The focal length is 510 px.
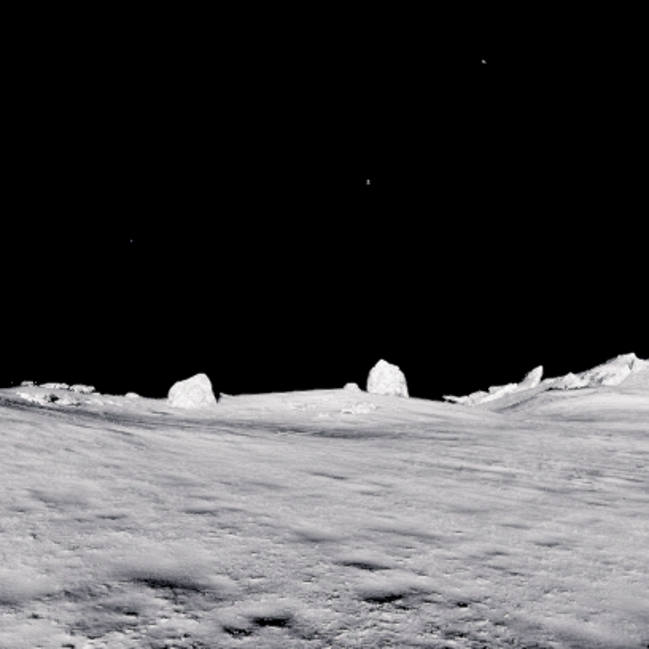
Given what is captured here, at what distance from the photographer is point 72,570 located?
18.7 feet

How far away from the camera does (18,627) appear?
437cm

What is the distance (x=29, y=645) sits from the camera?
4086mm

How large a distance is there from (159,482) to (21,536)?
12.8 feet

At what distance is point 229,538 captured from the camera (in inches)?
284

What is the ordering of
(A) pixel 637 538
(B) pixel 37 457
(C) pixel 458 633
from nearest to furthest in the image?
(C) pixel 458 633 < (A) pixel 637 538 < (B) pixel 37 457

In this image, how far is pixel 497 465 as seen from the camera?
16.7m

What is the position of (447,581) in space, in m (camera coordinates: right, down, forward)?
(1.56, 3.27, 6.08)

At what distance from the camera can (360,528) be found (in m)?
8.22

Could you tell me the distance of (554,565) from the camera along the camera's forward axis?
7.00m

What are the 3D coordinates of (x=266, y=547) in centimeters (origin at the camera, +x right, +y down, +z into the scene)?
(-78, 314, 691)

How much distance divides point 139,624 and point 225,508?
444 centimetres

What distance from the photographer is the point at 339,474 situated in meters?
13.2

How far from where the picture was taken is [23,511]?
7.88 m

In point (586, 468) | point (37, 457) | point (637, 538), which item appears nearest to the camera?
point (637, 538)

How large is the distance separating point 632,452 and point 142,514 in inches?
906

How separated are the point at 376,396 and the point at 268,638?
34.9 meters

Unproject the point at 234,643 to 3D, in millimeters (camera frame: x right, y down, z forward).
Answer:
(-766, 2789, 4275)

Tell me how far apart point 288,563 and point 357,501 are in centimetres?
413

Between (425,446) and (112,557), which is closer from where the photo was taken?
(112,557)

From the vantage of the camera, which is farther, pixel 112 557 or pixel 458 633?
pixel 112 557

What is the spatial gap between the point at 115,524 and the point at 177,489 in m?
2.62

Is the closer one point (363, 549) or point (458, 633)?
point (458, 633)
